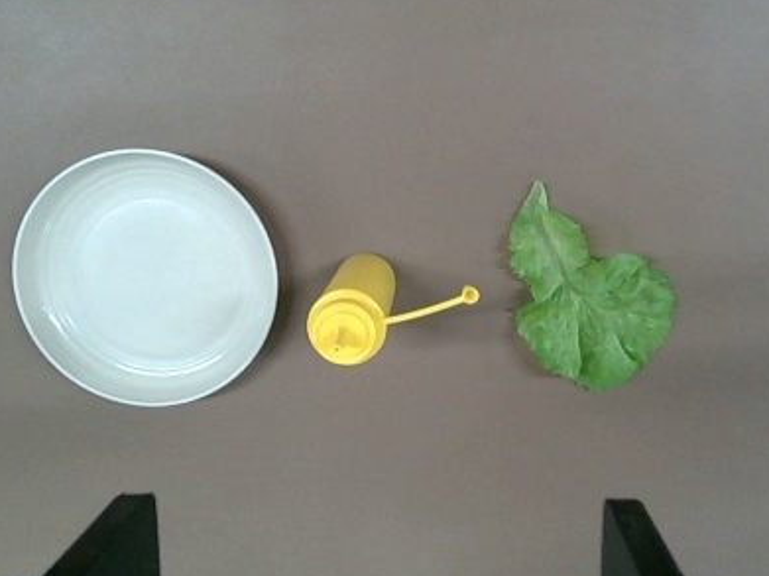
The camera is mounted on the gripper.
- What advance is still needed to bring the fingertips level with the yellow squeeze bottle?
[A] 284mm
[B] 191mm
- A
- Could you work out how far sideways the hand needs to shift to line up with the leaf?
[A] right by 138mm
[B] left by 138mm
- A
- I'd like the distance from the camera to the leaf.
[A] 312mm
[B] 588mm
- B
